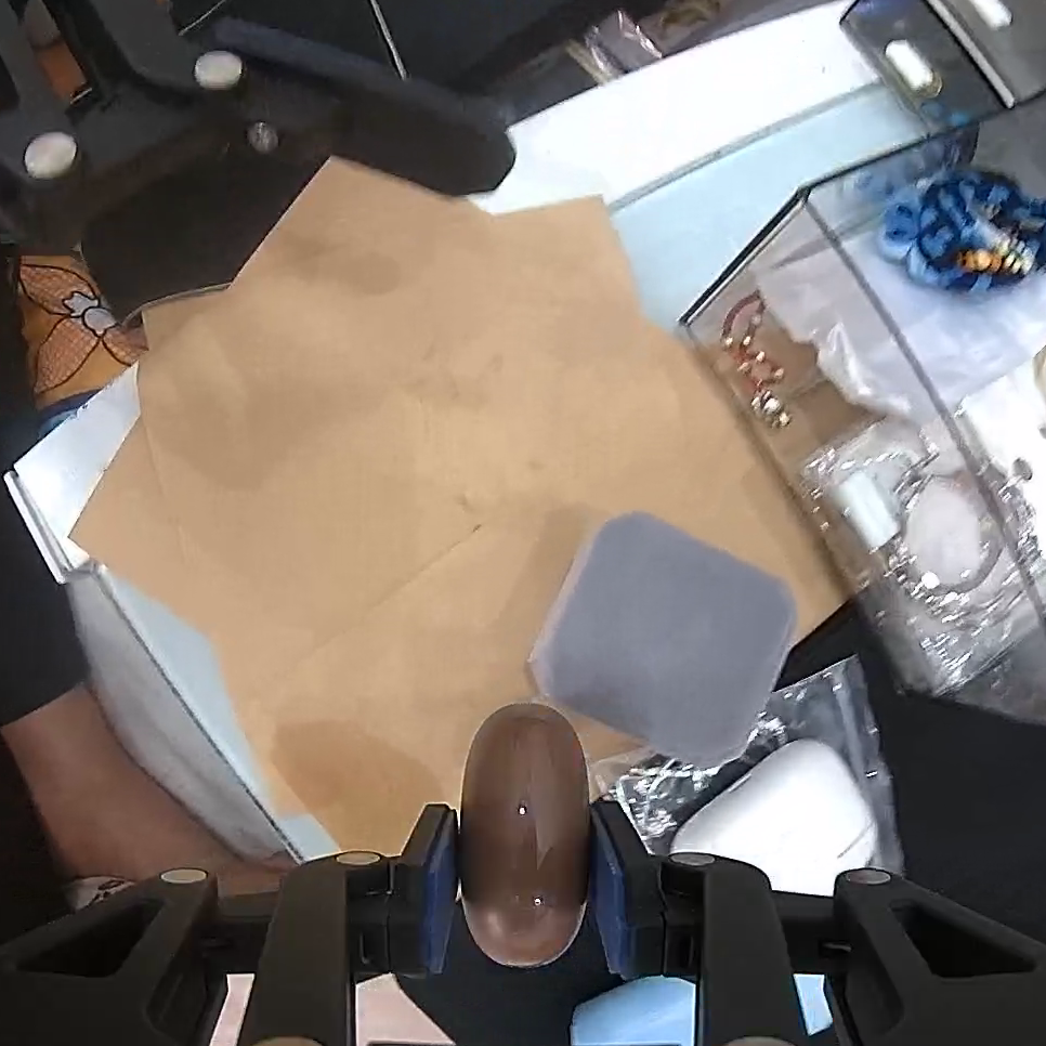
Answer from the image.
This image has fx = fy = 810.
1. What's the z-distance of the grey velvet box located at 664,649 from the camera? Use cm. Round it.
Around 18 cm.
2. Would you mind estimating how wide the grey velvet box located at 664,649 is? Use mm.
Around 54 mm.
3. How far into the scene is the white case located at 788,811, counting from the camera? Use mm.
Around 198 mm.
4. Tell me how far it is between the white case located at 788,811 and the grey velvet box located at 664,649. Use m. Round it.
Around 0.06 m.
